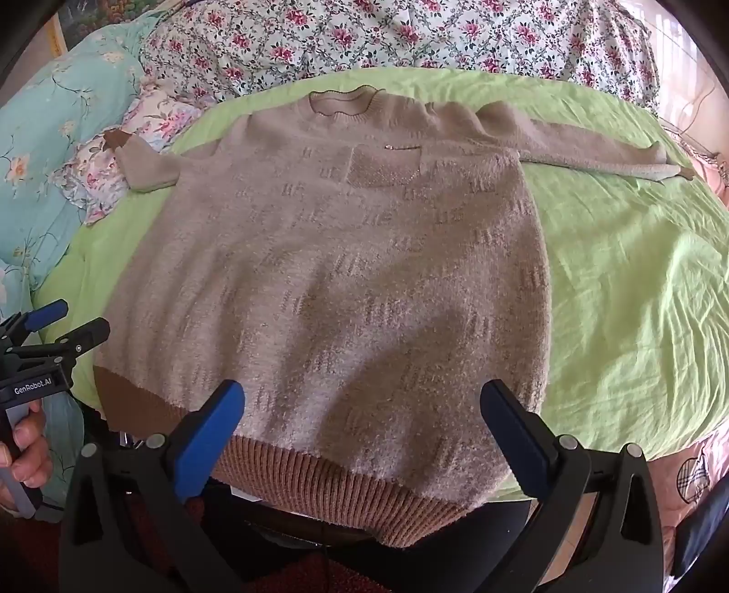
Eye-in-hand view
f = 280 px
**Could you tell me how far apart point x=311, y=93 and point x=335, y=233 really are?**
Approximately 14.8 inches.

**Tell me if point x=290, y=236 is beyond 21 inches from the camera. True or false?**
false

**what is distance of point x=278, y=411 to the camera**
Close to 6.4 inches.

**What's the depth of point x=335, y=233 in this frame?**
It's 9.0 inches away.

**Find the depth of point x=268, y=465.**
Around 6.1 inches.

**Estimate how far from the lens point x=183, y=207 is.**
Point x=183, y=207 sits about 12.2 inches away.

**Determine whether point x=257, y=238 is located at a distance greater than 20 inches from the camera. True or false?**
false

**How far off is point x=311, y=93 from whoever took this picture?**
16.0 inches.

